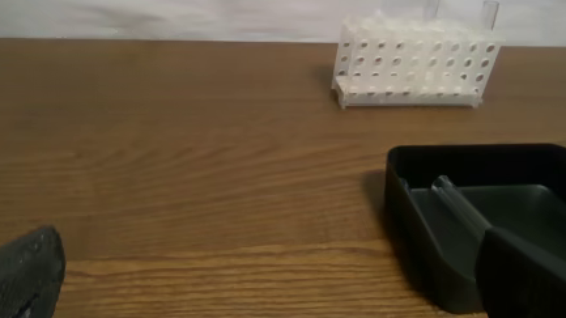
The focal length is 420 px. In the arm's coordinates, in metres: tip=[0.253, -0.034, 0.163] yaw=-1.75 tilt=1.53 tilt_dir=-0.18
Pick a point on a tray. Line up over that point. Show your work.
Tray: pixel (537, 220)
Spot straight below the gripper: below the picture
Gap right in the picture: about 0.237 m
Gap up in the picture: about 0.199 m
Picture right, in the arm's axes = (cos(yaw), sin(yaw)) = (cos(-1.75), sin(-1.75)) = (-0.178, -0.984)
Picture up, in the arm's axes = (-sin(yaw), cos(yaw)) = (0.984, -0.178)
Move = gap right * picture right + gap up * picture up = 0.237 * (-0.178, -0.984) + 0.199 * (0.984, -0.178) = (0.154, -0.269) m
New position = tip + move = (0.253, -0.034) + (0.154, -0.269) = (0.407, -0.303) m
Distance to move = sqrt(0.154^2 + (-0.269)^2) = 0.310 m
Lined up before moving (within 0.02 m)? 0.310 >= 0.02, so no
